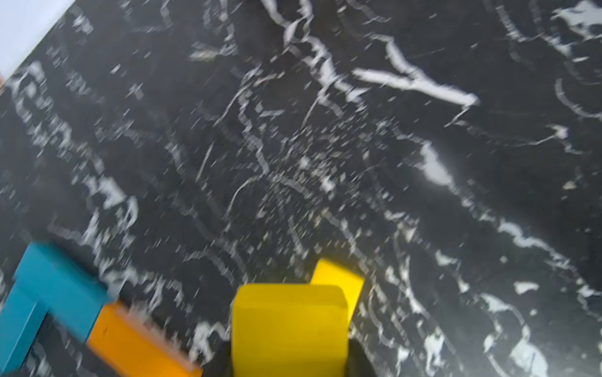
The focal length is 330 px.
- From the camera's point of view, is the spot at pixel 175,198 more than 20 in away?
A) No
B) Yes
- A
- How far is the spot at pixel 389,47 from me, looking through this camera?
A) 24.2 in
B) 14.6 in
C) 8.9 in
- C
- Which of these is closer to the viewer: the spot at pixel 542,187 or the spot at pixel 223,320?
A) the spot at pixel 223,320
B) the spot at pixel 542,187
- B
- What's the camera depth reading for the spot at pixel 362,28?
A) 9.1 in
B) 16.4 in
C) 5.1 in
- A
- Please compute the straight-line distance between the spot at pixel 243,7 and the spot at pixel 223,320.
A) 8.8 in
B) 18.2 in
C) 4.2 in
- A
